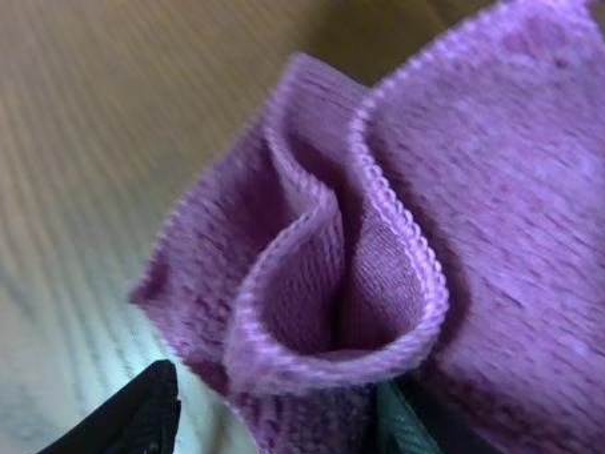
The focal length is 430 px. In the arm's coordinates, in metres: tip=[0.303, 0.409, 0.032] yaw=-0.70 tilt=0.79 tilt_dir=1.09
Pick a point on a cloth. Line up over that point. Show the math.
Cloth: at (500, 172)
Spot straight below the gripper: (272, 396)
Gap right in the picture ≈ 0.048 m
Gap up in the picture ≈ 0.042 m
Picture right, in the arm's axes = (cos(yaw), sin(yaw)) = (cos(-0.70), sin(-0.70)) = (0.765, -0.644)
Picture up, in the arm's axes = (-sin(yaw), cos(yaw)) = (0.644, 0.765)
Move = gap right × picture right + gap up × picture up = 0.048 × (0.765, -0.644) + 0.042 × (0.644, 0.765) = (0.064, 0.001) m
New position = tip + move = (0.303, 0.409) + (0.064, 0.001) = (0.367, 0.410) m
Distance to move = √(0.064² + 0.001²) = 0.064 m
Already lined up (within 0.02 m)? 0.064 ≥ 0.02, so no
